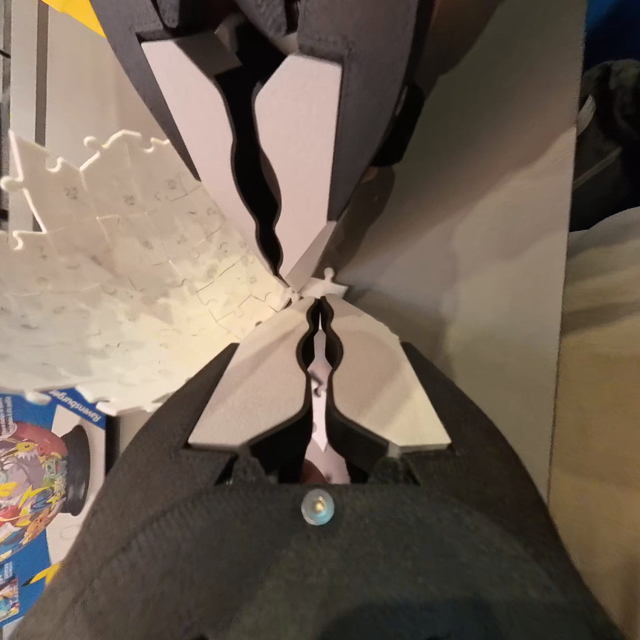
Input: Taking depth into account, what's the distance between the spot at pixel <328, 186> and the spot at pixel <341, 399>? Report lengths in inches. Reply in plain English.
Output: The direct distance between the spot at pixel <328, 186> and the spot at pixel <341, 399> works out to 2.5 inches.
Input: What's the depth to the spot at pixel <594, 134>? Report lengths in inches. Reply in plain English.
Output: In this image, the depth of the spot at pixel <594, 134> is roughly 15.7 inches.
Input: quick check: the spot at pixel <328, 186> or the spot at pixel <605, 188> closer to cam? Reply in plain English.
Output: Between the spot at pixel <328, 186> and the spot at pixel <605, 188>, the one closer to the camera is the spot at pixel <328, 186>.
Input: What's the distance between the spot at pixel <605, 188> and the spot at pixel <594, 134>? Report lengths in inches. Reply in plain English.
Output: The direct distance between the spot at pixel <605, 188> and the spot at pixel <594, 134> works out to 3.2 inches.
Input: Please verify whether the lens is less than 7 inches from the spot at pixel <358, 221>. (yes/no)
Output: Yes
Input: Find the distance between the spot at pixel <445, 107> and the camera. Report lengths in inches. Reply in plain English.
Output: The camera depth at the spot at pixel <445, 107> is 4.6 inches.
